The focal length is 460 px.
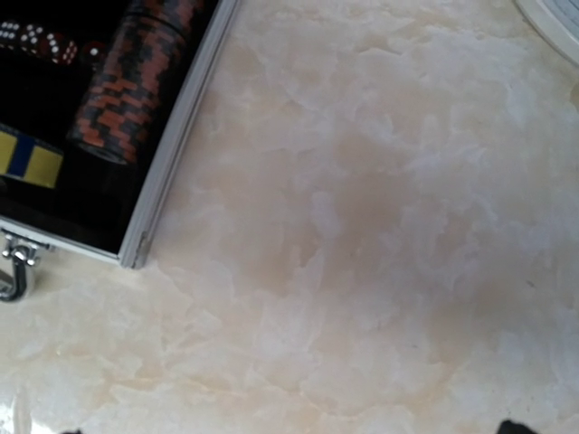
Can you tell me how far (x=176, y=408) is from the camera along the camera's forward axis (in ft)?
0.73

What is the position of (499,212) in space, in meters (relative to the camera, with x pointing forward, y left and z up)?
(0.250, -0.123, 0.002)

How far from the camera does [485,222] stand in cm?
24.8

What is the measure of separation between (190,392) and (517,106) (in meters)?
0.25

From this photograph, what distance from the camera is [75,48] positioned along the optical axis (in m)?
0.24

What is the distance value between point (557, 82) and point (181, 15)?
0.23 meters

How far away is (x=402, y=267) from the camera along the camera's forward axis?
0.792ft

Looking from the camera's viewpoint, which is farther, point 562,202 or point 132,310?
point 562,202

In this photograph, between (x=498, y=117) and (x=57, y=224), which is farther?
(x=498, y=117)

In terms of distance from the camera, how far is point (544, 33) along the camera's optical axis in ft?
0.86

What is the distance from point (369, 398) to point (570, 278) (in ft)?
0.45

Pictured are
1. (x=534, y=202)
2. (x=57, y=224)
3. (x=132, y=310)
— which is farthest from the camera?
(x=534, y=202)

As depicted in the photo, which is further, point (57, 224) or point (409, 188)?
point (409, 188)

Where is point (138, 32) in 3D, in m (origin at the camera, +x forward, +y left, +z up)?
(0.209, 0.071, 0.090)

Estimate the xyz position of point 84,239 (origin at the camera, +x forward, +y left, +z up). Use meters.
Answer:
(0.203, 0.093, -0.010)

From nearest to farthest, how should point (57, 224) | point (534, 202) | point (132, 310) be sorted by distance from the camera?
point (57, 224) < point (132, 310) < point (534, 202)

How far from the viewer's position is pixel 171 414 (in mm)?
222

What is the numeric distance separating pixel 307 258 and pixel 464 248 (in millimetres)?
88

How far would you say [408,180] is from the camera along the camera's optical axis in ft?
0.82

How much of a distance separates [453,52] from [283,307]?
0.601ft

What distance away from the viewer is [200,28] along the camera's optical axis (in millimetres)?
232

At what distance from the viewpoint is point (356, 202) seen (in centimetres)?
24.6

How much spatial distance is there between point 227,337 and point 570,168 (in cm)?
22.6
